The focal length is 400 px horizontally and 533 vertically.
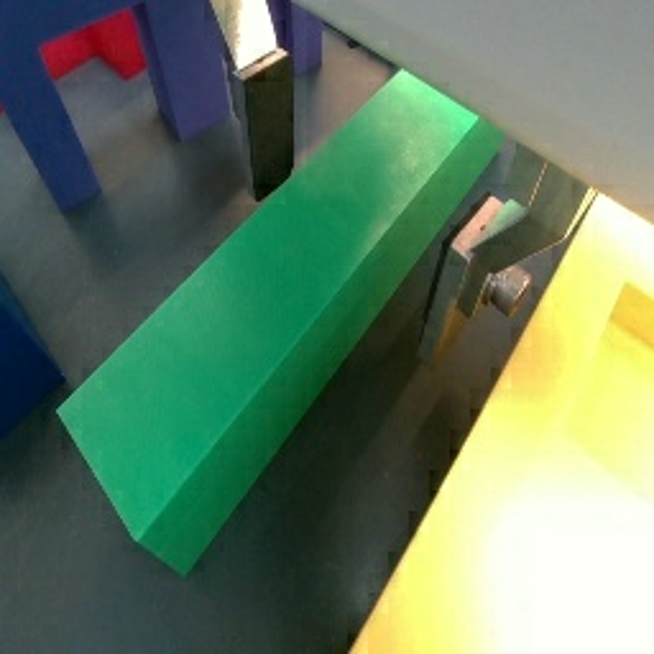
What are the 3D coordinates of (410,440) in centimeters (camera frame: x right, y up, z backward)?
(3.1, -2.8, -13.7)

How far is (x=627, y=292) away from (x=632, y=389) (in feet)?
0.060

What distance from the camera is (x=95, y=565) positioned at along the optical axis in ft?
0.397

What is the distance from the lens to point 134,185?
0.193m

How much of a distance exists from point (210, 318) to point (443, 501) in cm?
7.2

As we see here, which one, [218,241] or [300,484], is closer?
[300,484]

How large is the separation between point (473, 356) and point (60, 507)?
0.149m

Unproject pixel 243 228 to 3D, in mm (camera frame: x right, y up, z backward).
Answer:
(-24, 25, -129)

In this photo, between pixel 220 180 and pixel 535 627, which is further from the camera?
pixel 220 180

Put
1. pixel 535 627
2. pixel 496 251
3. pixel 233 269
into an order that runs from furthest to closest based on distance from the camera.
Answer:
1. pixel 233 269
2. pixel 496 251
3. pixel 535 627

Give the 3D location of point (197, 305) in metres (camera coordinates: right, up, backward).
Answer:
(-0.035, 0.005, -0.117)

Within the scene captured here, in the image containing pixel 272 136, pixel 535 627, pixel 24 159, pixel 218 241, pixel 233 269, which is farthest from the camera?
pixel 24 159

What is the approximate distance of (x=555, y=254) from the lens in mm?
172

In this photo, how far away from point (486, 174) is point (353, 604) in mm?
157

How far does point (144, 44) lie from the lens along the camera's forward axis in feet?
0.614

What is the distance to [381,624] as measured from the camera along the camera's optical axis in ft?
0.217

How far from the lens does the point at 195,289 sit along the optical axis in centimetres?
11.9

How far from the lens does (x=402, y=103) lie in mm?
157

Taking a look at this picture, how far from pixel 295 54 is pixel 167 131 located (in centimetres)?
7.9

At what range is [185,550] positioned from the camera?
11.1 centimetres

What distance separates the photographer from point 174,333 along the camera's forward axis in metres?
0.112

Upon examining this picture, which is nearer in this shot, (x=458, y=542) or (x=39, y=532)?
(x=458, y=542)

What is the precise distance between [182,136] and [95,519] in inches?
5.66
